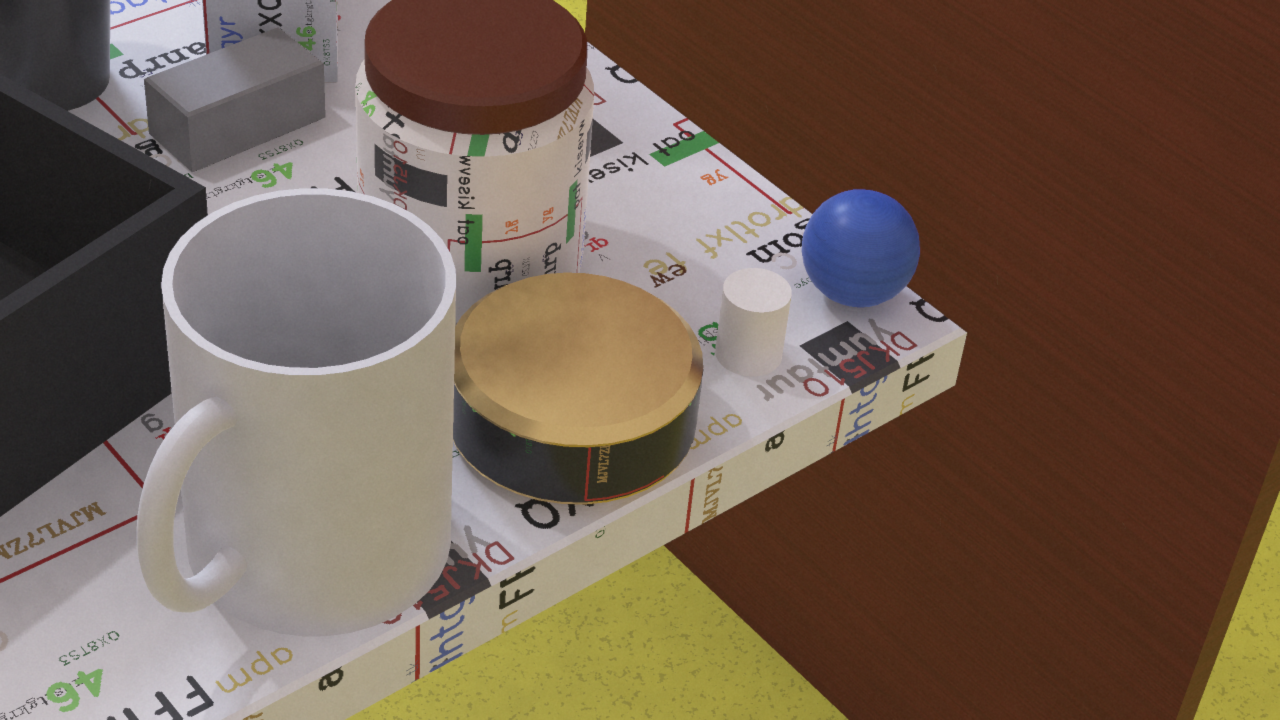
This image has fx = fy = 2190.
Query: Tell me if the spot at (477, 141) is beyond 30 cm from the camera. Format: JSON
Result: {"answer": true}
Query: which is deeper the mug located at (305, 449) or the cylinder located at (753, 321)
Format: JSON
Result: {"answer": "cylinder"}
Query: The jar located at (480, 132) — depth, in centimetres? Format: JSON
Result: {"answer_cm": 72.4}
Query: the spot at (192, 502) further from lens than the ball located at (860, 248)
Format: JSON
Result: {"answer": false}
Query: Looking at this photo, what's the depth of the spot at (415, 549), in centimetres? Format: JSON
Result: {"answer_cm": 66.7}
Query: Distance from camera to the spot at (90, 386): does it exceed 31 cm? Format: JSON
Result: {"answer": true}
Query: Using depth, how far is the mug located at (305, 449) from the ball located at (860, 248), in centimetres? Format: JSON
Result: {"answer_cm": 24.3}
